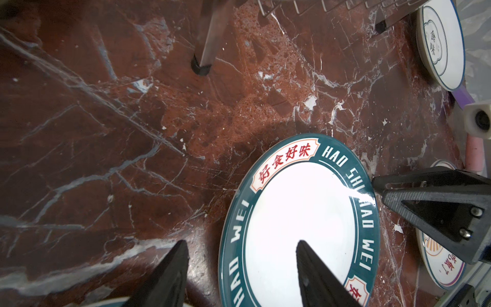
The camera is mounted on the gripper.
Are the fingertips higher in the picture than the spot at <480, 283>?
yep
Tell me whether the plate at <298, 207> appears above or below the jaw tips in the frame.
above
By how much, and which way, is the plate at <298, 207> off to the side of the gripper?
right by 5.9 cm
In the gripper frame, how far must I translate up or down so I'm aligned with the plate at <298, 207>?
down by 4.3 cm
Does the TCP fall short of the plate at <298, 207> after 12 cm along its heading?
nope
